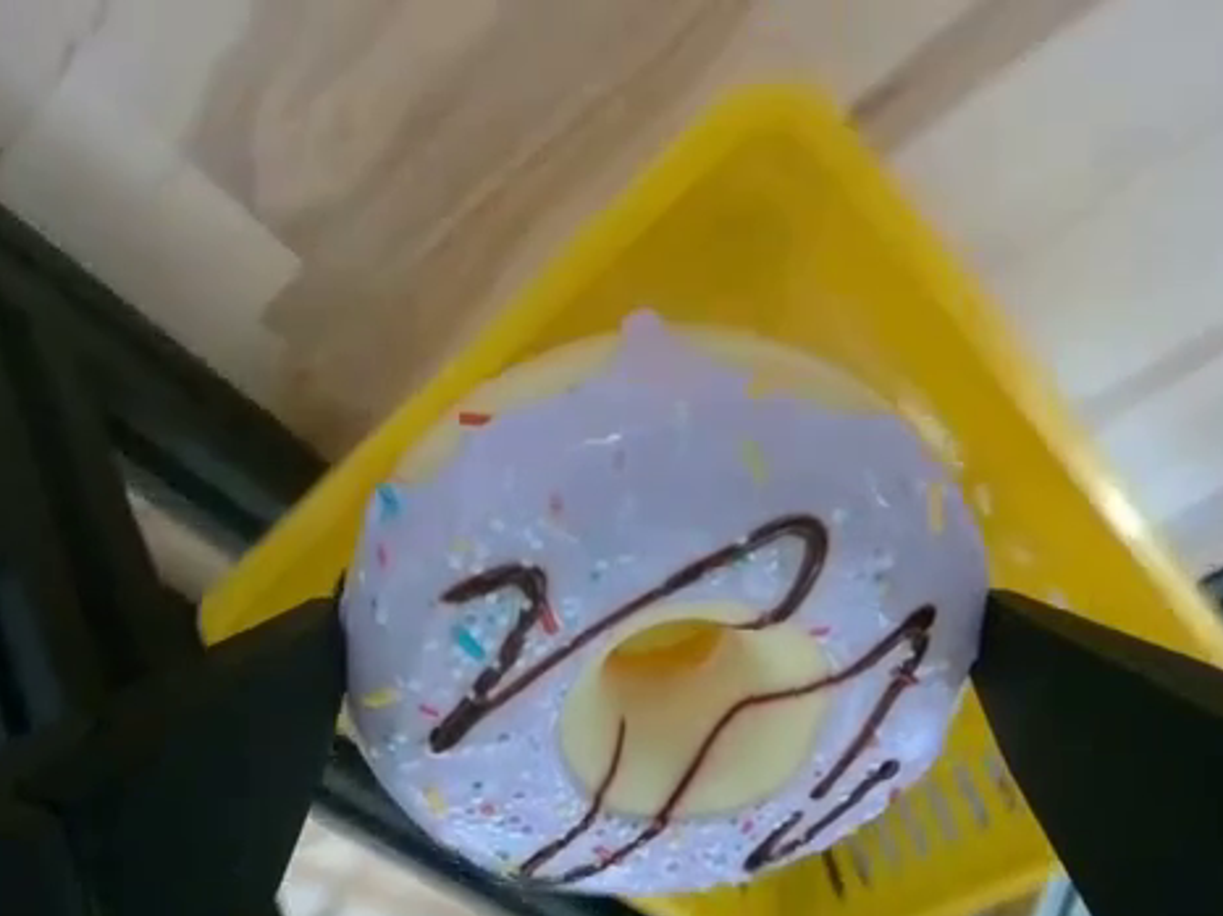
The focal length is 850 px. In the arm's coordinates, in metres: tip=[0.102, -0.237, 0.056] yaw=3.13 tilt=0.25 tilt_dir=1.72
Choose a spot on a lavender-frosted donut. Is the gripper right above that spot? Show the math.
Lavender-frosted donut: at (675, 494)
Going straight down, the gripper lands at: (669, 628)
Offset right in the picture ≈ -0.001 m
Offset up in the picture ≈ 0.028 m
Picture right, in the arm's axes = (cos(yaw), sin(yaw)) = (cos(3.13), sin(3.13)) = (-1.000, 0.012)
Picture up, in the arm's axes = (-sin(yaw), cos(yaw)) = (-0.012, -1.000)
Move = offset right * picture right + offset up * picture up = -0.001 * (-1.000, 0.012) + 0.028 * (-0.012, -1.000) = (0.001, -0.028) m
Goal = tip + move = (0.102, -0.237) + (0.001, -0.028) = (0.103, -0.265) m
Distance to move = sqrt(0.001^2 + (-0.028)^2) = 0.028 m
Lined up (within 0.02 m)? 0.028 >= 0.02, so no
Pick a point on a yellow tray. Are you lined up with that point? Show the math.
Yellow tray: at (762, 237)
Going straight down, the gripper lands at: (669, 628)
Offset right in the picture ≈ 0.023 m
Offset up in the picture ≈ 0.030 m
Picture right, in the arm's axes = (cos(yaw), sin(yaw)) = (cos(3.13), sin(3.13)) = (-1.000, 0.012)
Picture up, in the arm's axes = (-sin(yaw), cos(yaw)) = (-0.012, -1.000)
Move = offset right * picture right + offset up * picture up = 0.023 * (-1.000, 0.012) + 0.030 * (-0.012, -1.000) = (-0.023, -0.030) m
Goal = tip + move = (0.102, -0.237) + (-0.023, -0.030) = (0.079, -0.267) m
Distance to move = sqrt((-0.023)^2 + (-0.030)^2) = 0.038 m
Lined up (within 0.02 m)? 0.038 >= 0.02, so no
